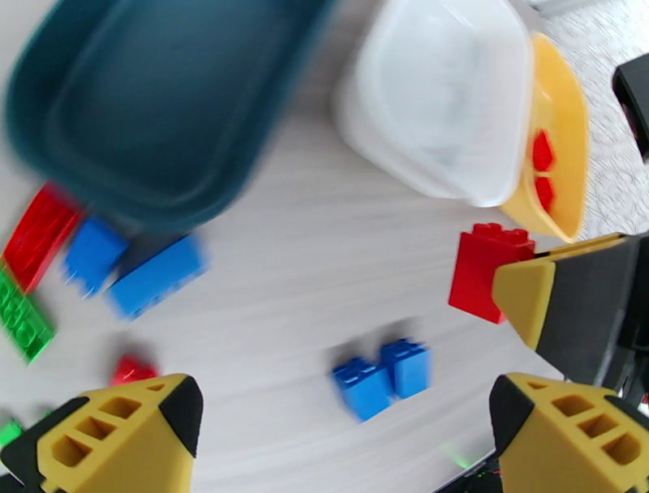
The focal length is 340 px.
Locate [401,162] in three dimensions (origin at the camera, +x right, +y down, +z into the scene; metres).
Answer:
(0.046, -0.052, 0.223)

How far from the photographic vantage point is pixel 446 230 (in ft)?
1.02

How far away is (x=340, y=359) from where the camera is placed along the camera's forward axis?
261 millimetres

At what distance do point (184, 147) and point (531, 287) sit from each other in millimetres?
208

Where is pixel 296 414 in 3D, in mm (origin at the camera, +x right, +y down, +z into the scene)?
(-30, 139, 245)

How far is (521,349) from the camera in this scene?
394 millimetres

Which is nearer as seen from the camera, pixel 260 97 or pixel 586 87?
pixel 260 97

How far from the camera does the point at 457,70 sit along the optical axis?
31.7 cm

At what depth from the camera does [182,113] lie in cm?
19.7

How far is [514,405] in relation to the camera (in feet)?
0.25

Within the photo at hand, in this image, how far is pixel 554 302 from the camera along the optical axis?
101mm

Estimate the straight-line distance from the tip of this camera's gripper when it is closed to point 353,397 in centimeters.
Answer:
15.6

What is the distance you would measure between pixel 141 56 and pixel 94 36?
0.05 metres

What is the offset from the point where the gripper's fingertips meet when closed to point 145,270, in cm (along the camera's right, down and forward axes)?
(-10.7, -3.2, 7.6)

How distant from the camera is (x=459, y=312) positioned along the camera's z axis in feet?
1.07

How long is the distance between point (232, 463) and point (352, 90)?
0.29 metres

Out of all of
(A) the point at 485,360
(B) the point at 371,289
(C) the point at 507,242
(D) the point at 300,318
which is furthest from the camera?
(A) the point at 485,360

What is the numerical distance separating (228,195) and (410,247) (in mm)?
179

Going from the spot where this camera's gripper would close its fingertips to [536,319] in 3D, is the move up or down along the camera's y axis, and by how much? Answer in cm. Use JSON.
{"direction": "up", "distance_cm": 1.9}

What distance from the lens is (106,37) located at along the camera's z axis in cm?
16.3

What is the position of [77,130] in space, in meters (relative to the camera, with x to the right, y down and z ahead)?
(-0.168, -0.072, 0.162)

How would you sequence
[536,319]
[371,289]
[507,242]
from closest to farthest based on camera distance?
[536,319] → [507,242] → [371,289]

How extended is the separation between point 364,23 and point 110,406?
32.3cm

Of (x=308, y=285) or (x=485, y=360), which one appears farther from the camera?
(x=485, y=360)

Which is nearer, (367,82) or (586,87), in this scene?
(367,82)

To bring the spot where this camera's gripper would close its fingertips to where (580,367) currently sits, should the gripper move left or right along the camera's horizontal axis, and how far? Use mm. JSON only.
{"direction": "right", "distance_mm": 87}

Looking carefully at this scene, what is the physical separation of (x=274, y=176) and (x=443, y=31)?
26.0 cm
